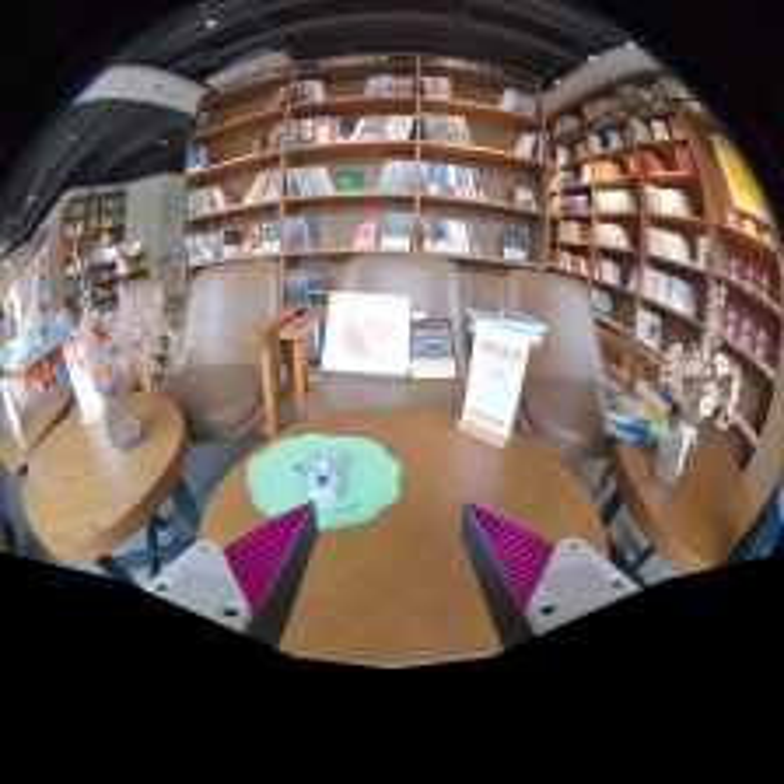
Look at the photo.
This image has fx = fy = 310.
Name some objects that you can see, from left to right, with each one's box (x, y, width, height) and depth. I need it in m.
- brown leather chair: [150, 259, 148, 182]; 0.939 m
- round wooden side table: [200, 406, 409, 259]; 0.304 m
- green mouse pad: [245, 434, 157, 94]; 0.453 m
- brown leather chair: [280, 256, 189, 164]; 1.107 m
- computer mouse: [304, 452, 39, 52]; 0.456 m
- framed picture: [322, 290, 88, 88]; 1.072 m
- green book: [336, 172, 24, 20]; 1.725 m
- white sign with wooden base: [458, 322, 70, 126]; 0.519 m
- brown leather chair: [508, 270, 104, 192]; 1.009 m

